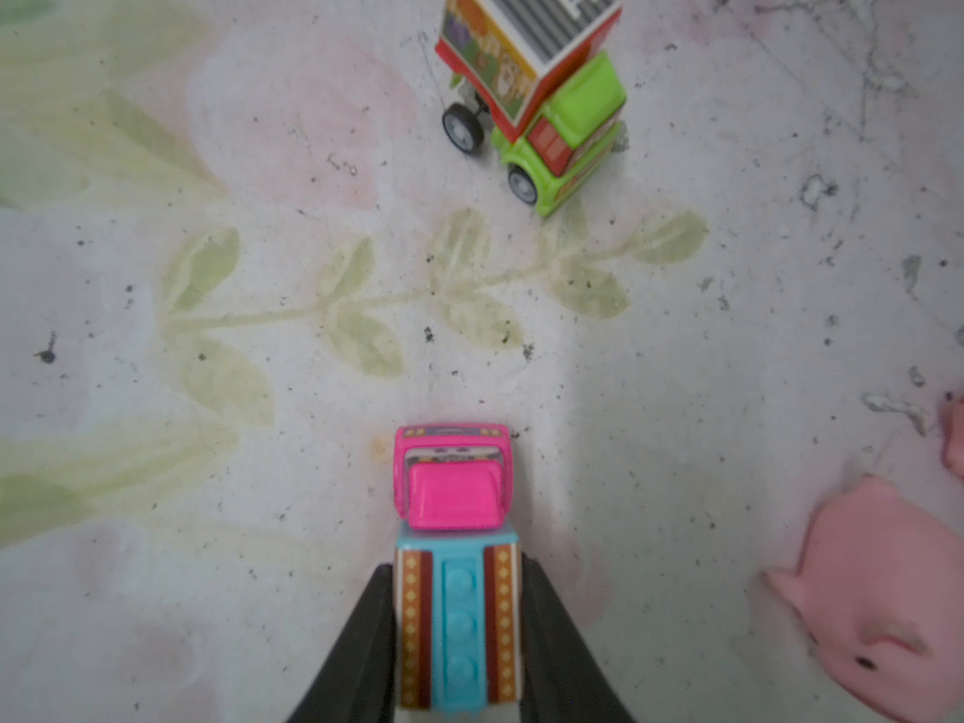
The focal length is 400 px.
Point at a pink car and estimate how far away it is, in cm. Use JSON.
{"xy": [451, 460], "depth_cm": 9.5}
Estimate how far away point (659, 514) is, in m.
0.115
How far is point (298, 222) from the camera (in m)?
0.116
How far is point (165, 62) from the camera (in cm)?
11.7
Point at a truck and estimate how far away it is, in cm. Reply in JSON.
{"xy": [535, 76], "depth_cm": 8.5}
